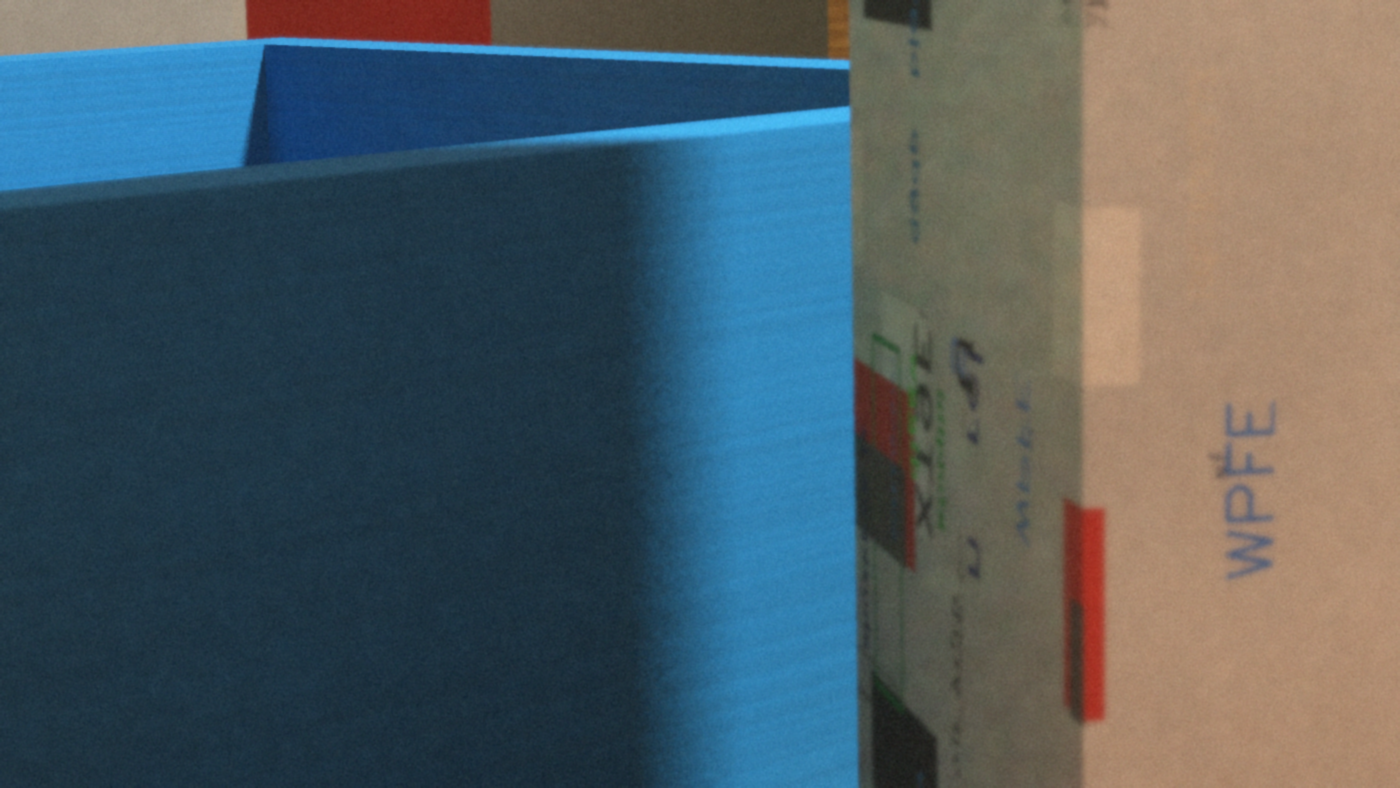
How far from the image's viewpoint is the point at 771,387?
33.4 centimetres

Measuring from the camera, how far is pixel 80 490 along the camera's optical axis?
0.899ft

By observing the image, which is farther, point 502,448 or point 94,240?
point 502,448

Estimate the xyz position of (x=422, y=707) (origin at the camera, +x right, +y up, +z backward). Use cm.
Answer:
(-2.7, -3.0, -30.4)

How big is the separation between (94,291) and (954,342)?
75 millimetres

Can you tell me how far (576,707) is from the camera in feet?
1.045

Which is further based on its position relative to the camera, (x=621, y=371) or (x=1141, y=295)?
(x=621, y=371)

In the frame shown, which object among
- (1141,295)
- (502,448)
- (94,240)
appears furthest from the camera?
(502,448)

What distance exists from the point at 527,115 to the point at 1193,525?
0.256 meters

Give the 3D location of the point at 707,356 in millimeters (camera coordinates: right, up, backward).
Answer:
(1, 4, -326)

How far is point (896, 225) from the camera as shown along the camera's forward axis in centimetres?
27.5

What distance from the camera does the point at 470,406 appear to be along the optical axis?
30.4 cm

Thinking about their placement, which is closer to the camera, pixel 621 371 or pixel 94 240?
pixel 94 240

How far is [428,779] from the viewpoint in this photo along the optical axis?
1.002 ft

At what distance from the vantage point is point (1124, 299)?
0.222m

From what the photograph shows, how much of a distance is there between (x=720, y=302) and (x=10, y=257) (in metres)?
0.085

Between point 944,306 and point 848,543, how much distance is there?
88mm

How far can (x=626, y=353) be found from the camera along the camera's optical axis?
31.8cm

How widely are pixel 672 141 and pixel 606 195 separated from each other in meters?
0.010

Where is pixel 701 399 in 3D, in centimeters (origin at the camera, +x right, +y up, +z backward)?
(0.0, -0.1, -32.6)

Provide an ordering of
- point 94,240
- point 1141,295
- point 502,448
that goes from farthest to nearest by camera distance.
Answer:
point 502,448
point 94,240
point 1141,295

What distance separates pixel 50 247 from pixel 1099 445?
97mm

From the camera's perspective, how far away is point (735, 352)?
32.9cm
